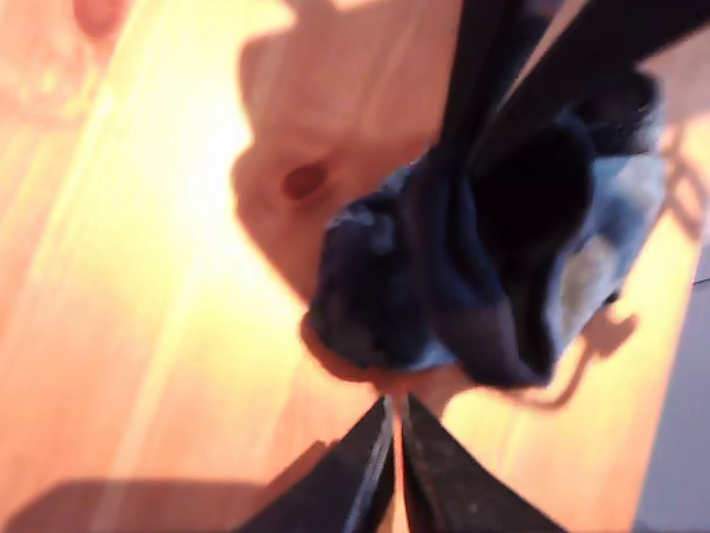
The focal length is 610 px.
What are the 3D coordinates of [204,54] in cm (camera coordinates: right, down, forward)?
(-5.3, -7.5, 22.2)

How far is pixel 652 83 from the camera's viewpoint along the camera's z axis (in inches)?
6.80

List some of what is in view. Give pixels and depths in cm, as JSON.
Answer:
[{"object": "dark sock", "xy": [475, 289], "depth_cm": 14.4}]

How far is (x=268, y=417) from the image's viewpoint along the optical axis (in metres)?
0.209

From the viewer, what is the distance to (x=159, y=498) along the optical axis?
0.662 feet

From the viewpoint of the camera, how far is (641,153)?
172mm

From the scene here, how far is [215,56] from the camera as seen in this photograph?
0.222 metres

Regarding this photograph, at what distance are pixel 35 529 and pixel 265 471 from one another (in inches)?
2.85

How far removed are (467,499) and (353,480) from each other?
0.69 inches

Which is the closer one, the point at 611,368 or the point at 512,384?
the point at 512,384

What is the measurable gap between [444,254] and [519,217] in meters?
0.029

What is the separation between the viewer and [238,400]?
0.684ft

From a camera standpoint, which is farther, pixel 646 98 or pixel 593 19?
pixel 646 98

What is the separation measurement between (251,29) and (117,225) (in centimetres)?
8.4

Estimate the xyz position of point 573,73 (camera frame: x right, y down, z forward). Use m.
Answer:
(0.043, -0.038, 0.120)

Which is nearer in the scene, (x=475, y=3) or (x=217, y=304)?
(x=475, y=3)

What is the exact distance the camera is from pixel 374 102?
0.747ft

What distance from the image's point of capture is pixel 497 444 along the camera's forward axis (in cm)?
21.7
